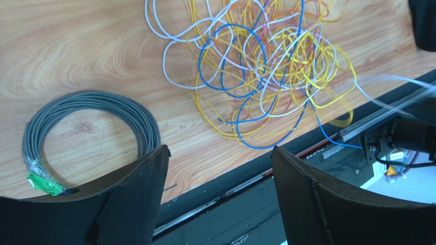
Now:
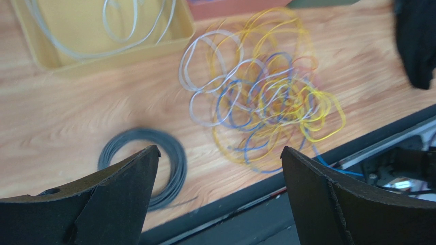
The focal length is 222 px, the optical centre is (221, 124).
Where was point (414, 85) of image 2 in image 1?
[419, 47]
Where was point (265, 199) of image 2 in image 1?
[258, 179]
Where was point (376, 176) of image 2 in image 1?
[375, 148]
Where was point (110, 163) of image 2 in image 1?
[44, 143]
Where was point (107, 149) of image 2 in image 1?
[34, 123]
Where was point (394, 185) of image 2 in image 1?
[389, 156]
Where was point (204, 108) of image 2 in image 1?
[183, 63]
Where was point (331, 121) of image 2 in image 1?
[336, 85]
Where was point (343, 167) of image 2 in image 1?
[344, 139]
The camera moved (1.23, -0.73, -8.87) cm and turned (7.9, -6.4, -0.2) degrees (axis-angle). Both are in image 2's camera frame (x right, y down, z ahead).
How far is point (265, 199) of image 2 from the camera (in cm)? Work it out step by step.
In image 1: (258, 179)
Lens distortion: small
Corrected for the turn = (258, 179) rotated by (-7.9, 6.4, 0.2) degrees = (286, 215)
Parallax in x = 286 - 265 = 21 px
Pixels from centre = 286 - 221 = 65 px
Depth = (focal length * move right - pixels from centre * move ahead) / parallax = (222 * 1.23 - 65 * (-8.87)) / 21 = (273.06 - (-576.55)) / 21 = 849.61 / 21 = 40.5 cm
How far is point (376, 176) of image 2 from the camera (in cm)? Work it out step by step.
In image 1: (375, 148)
Lens distortion: small
Corrected for the turn = (375, 148) rotated by (-7.9, 6.4, 0.2) degrees = (420, 184)
Parallax in x = 420 - 376 = 44 px
Pixels from centre = 420 - 221 = 199 px
Depth = (focal length * move right - pixels from centre * move ahead) / parallax = (222 * 1.23 - 199 * (-8.87)) / 44 = (273.06 - (-1765.13)) / 44 = 2038.19 / 44 = 46.3 cm
